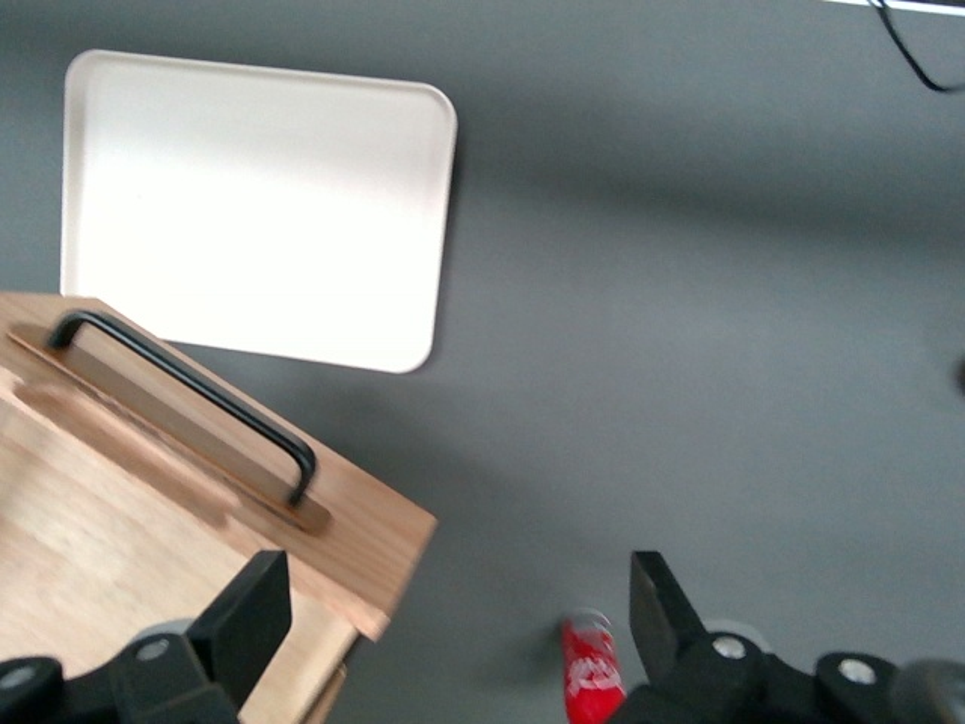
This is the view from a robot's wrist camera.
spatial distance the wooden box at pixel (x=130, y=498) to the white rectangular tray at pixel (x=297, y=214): 0.302 m
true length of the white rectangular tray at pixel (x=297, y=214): 0.383 m
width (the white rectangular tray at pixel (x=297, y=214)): 0.273 m
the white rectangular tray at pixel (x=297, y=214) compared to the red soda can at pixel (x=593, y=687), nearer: the red soda can
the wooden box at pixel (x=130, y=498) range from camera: 0.382 m
